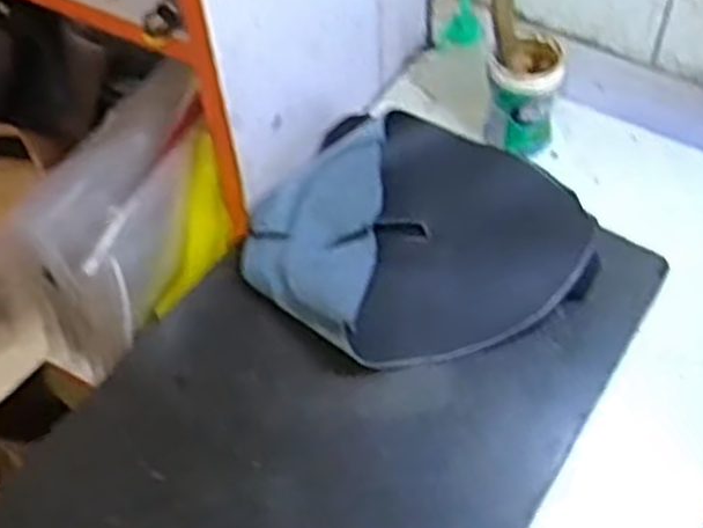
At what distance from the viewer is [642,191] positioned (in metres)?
0.635

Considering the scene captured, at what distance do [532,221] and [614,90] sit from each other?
0.162 m

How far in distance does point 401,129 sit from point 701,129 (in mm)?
224

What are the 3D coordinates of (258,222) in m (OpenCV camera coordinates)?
(-0.060, -0.027, 0.589)

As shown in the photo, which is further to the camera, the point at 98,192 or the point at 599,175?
the point at 599,175

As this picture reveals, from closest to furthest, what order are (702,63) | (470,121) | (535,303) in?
(535,303) < (702,63) < (470,121)

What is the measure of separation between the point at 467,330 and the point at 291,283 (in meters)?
0.110

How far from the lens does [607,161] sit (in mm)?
639

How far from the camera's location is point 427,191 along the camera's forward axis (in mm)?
590

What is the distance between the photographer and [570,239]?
55.6 cm

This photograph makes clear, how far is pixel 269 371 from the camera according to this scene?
1.758 feet

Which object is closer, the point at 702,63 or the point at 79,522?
the point at 79,522

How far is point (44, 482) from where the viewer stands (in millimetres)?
498

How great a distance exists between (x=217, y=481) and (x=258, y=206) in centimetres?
18.3

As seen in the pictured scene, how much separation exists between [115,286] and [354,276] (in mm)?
141

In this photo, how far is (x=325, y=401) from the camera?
1.696 feet

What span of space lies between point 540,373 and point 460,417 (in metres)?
0.054

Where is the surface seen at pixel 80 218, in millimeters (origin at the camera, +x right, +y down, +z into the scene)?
(-164, -28, 558)

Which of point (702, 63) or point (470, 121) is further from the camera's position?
point (470, 121)

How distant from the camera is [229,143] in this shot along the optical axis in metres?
0.550

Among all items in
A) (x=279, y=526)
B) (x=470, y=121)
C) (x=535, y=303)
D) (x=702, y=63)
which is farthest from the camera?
(x=470, y=121)

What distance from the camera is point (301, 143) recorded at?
0.624 meters

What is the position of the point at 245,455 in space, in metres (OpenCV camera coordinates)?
(-0.057, 0.105, 0.500)
